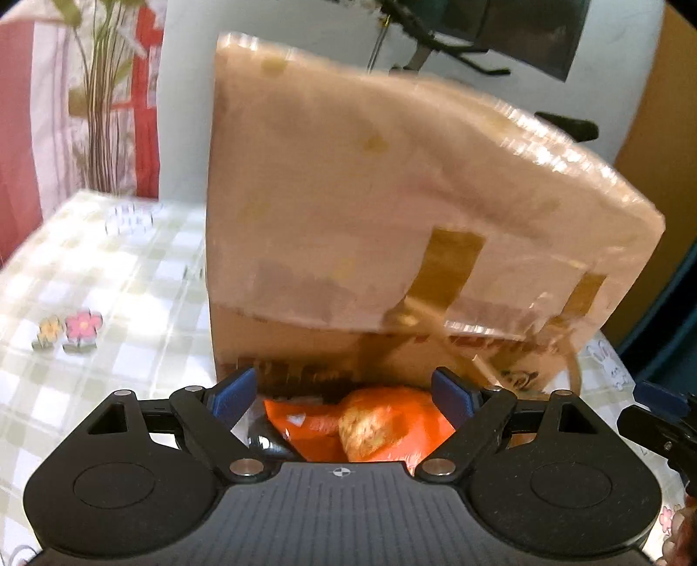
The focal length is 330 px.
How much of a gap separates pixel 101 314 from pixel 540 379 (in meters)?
0.402

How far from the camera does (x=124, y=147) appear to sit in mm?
500

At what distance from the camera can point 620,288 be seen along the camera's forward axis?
0.171 metres

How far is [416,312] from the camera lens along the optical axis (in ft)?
0.564

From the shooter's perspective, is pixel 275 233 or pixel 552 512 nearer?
pixel 552 512

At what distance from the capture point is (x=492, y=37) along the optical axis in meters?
1.017

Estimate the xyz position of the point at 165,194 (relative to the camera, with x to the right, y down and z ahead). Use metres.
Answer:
(-0.629, -0.355, 0.992)

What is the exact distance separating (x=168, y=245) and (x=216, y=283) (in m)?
0.230

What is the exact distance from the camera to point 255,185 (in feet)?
0.407

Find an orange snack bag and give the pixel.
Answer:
(370, 427)

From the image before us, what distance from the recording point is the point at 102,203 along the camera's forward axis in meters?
0.373

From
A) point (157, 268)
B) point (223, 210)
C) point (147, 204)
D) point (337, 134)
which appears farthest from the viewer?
point (147, 204)

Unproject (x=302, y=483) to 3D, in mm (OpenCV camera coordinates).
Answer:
(-8, 37, 56)

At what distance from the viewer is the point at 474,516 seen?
0.044 metres

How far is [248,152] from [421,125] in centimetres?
6.6

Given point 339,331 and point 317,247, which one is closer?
point 317,247

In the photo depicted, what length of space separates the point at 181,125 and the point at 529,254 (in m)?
1.102

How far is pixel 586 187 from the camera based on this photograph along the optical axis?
11.6 cm
